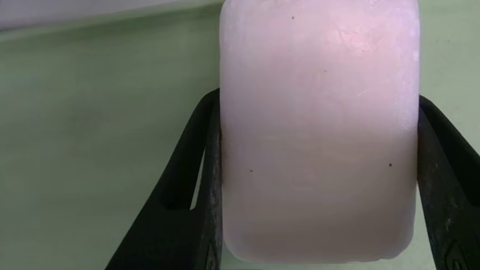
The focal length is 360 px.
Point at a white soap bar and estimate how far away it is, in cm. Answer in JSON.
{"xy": [320, 120], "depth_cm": 11.3}
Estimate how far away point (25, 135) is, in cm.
13.6
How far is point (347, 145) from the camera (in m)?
0.113
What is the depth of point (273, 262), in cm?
12.0
